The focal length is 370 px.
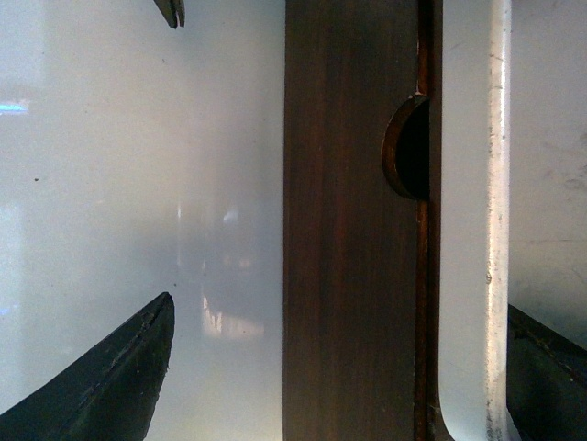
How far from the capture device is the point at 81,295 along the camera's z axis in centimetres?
18.3

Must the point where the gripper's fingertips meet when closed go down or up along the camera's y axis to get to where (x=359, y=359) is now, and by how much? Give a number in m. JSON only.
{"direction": "down", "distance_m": 0.037}

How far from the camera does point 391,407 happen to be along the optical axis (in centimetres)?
14.1

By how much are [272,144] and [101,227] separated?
0.110 m

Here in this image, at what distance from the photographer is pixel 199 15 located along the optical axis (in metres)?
0.208

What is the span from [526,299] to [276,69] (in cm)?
19.3

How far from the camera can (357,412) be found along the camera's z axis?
0.525 ft

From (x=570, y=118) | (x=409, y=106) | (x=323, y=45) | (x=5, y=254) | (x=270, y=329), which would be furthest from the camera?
(x=270, y=329)

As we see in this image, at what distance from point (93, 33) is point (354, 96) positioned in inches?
5.35

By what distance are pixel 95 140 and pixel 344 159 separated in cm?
12.6

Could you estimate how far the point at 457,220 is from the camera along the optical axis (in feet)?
0.277

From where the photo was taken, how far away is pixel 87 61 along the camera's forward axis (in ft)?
0.599

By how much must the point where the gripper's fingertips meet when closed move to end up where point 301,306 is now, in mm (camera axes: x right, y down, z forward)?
(-4, 25, 111)

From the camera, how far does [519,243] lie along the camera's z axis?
101 mm

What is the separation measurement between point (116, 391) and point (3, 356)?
140 millimetres

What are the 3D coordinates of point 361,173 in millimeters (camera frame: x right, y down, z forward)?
(30, -23, 161)

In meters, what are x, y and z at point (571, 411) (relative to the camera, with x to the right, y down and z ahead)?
(0.055, 0.037, 0.072)

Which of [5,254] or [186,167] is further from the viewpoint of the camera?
[186,167]

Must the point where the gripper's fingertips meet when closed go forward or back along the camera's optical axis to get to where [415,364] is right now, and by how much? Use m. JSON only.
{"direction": "forward", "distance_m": 0.030}

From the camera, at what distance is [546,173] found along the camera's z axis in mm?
95

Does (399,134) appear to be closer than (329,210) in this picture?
Yes

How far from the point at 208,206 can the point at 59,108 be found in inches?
3.44

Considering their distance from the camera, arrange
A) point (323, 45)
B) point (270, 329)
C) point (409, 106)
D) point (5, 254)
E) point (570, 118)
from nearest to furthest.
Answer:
point (570, 118)
point (409, 106)
point (5, 254)
point (323, 45)
point (270, 329)

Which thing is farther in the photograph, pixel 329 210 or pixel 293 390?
pixel 293 390

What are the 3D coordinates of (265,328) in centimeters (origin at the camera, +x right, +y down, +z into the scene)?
(-1.8, 6.5, 23.1)

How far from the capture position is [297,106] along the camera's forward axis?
0.218 metres

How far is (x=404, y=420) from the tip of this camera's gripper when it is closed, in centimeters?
7.0
